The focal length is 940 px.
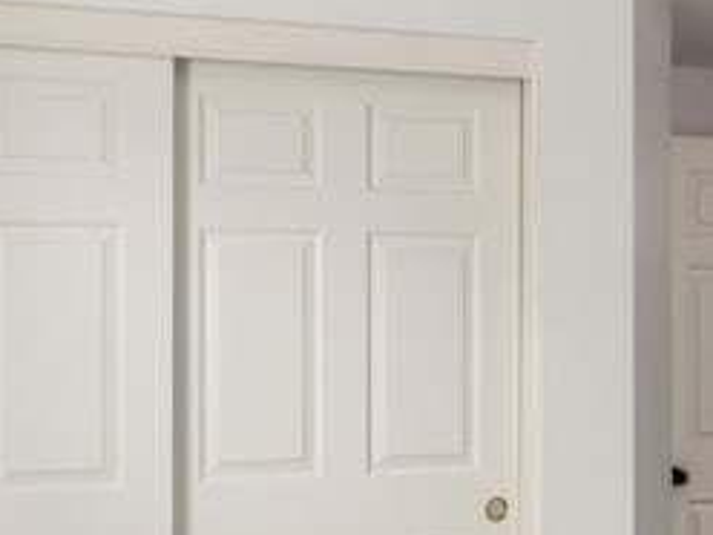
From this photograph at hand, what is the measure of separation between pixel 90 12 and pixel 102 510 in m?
1.11

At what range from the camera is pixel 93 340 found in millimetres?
2140

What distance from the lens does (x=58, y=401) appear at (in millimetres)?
2109

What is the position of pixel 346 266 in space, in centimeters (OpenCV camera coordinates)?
(-2, 0, 232)

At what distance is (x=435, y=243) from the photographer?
93.6 inches

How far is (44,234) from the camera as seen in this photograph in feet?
7.03

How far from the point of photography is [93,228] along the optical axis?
217 centimetres

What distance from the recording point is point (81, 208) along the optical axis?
2161 mm

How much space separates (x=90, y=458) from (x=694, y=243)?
82.1 inches

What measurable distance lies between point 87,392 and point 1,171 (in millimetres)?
527

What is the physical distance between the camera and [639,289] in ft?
7.89

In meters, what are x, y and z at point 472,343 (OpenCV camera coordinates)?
(0.29, 0.20, 2.37)

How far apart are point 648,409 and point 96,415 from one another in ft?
4.52

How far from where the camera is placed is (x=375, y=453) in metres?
2.30

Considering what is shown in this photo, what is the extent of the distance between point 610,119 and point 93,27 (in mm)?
1262

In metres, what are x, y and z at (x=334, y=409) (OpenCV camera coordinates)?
(-0.05, 0.35, 2.28)

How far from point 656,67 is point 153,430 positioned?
163 cm

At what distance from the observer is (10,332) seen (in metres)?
2.11
